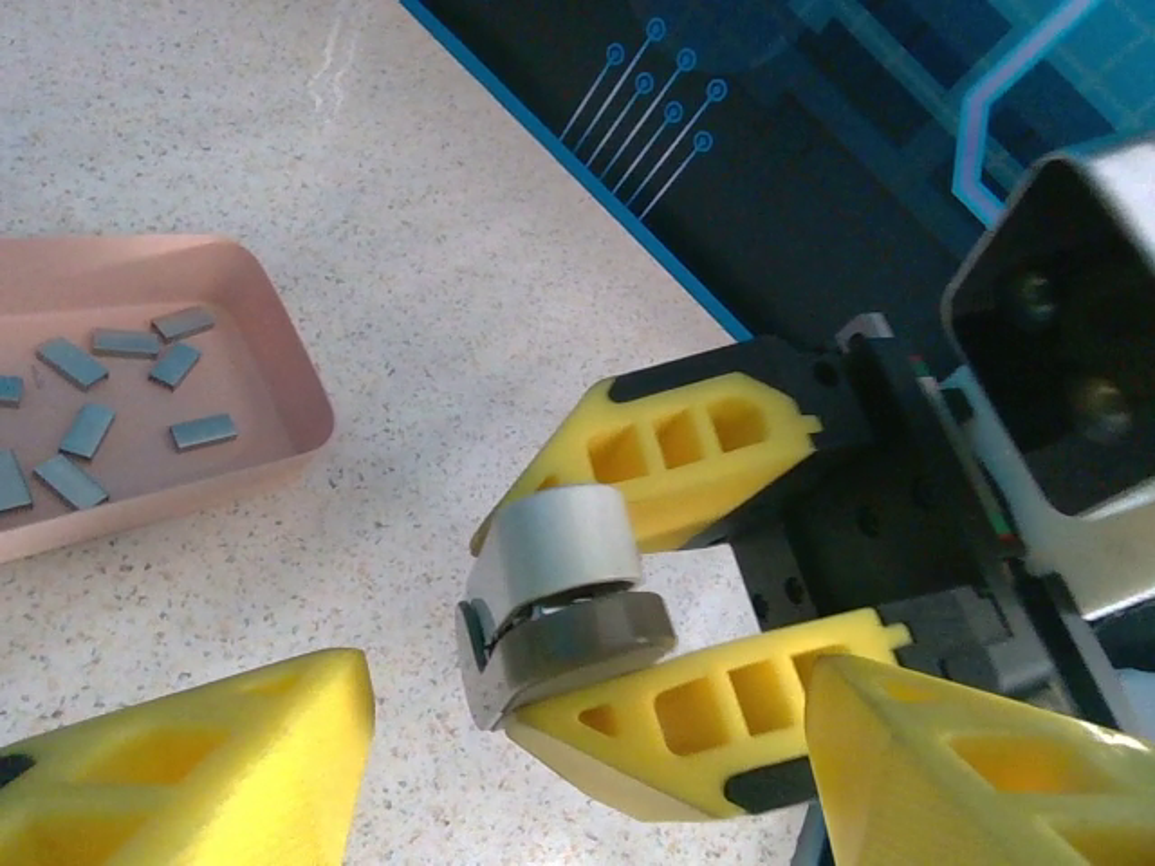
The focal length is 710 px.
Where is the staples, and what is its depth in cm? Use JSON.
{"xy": [89, 432], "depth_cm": 30.5}
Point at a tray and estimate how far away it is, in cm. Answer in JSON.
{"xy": [291, 361], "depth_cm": 34.7}
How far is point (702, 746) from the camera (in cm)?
11.2
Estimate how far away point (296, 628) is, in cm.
31.4
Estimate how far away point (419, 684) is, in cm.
33.0
